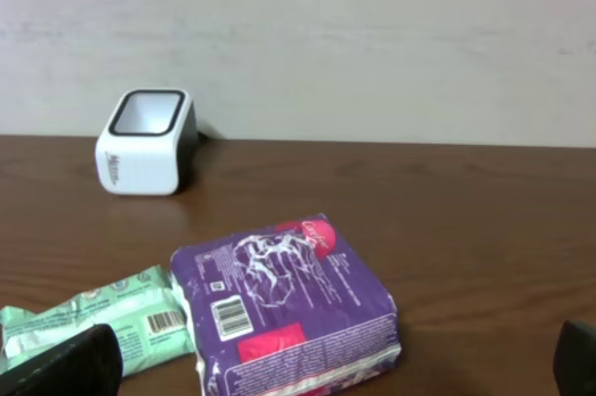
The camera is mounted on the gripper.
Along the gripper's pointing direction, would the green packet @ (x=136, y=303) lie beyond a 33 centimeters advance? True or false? False.
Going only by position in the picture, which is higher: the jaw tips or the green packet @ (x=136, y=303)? The green packet @ (x=136, y=303).
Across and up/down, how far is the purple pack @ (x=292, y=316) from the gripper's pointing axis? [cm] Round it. 2 centimeters to the left and 8 centimeters down.
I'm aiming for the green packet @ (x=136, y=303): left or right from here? Left.
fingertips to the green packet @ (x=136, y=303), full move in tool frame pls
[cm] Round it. 13 centimeters to the left, 11 centimeters down and 16 centimeters forward.
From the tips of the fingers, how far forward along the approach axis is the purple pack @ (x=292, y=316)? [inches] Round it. 5 inches.
